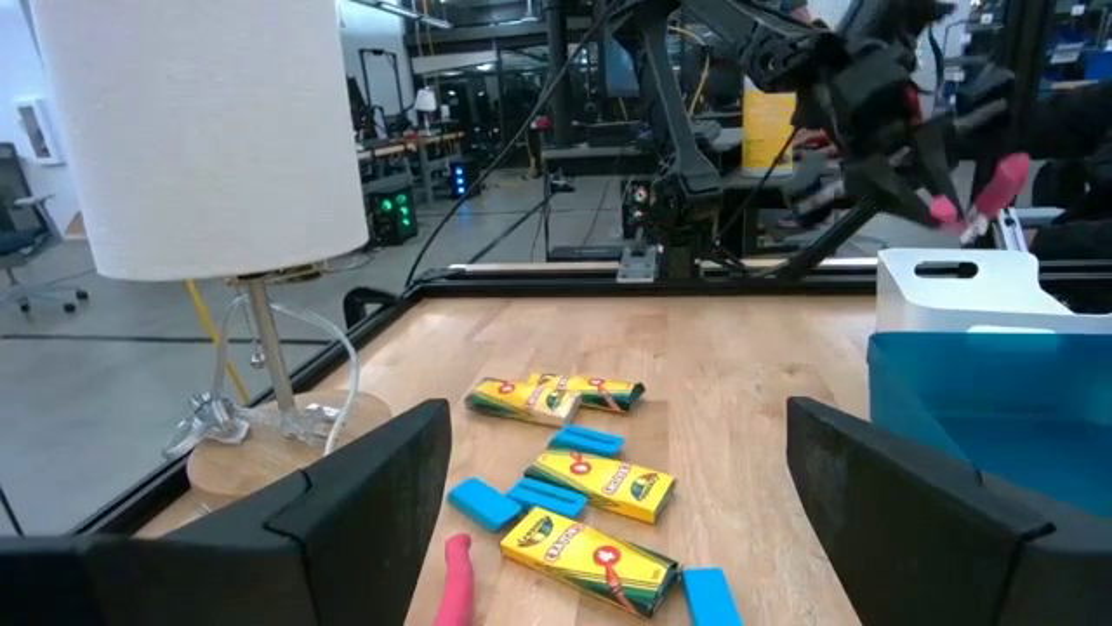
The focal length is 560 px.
The yellow boxes lies at roughly 37.5 cm from the camera.
The physical length of the yellow boxes comes to roughly 9.8 cm.
